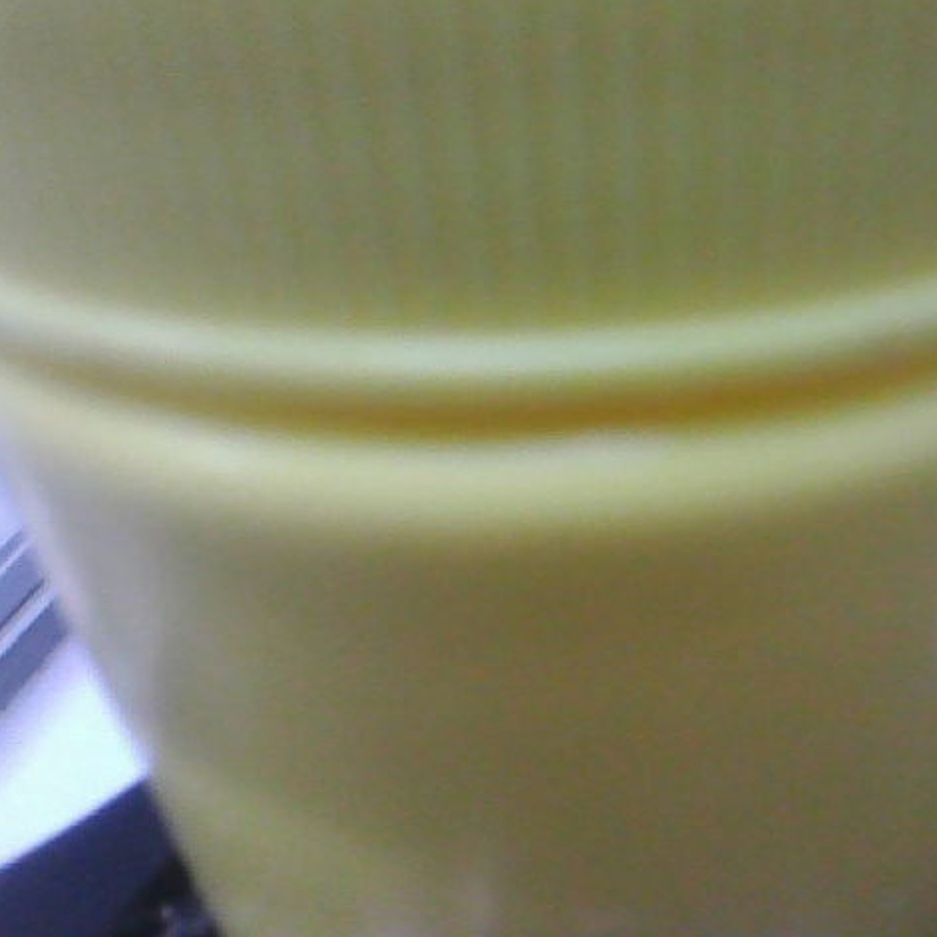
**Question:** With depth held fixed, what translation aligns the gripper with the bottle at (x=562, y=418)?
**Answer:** 0.6 cm left; 3.6 cm up

